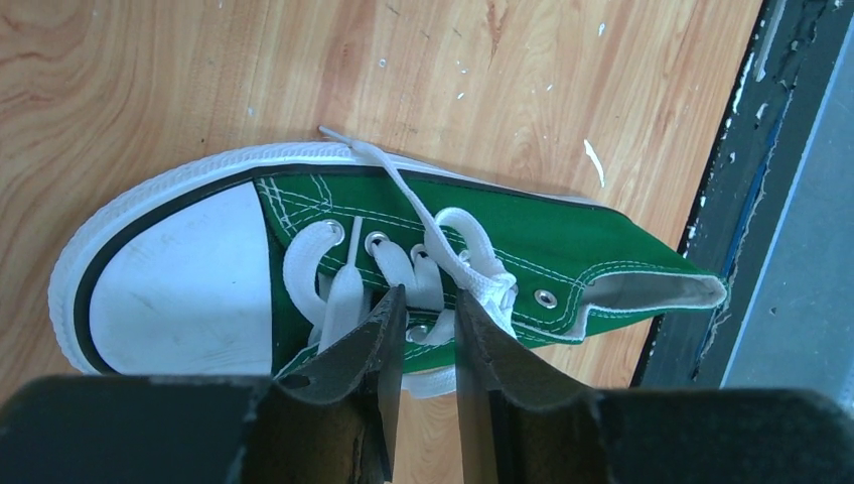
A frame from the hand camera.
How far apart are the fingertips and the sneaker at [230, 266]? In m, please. 0.064 meters
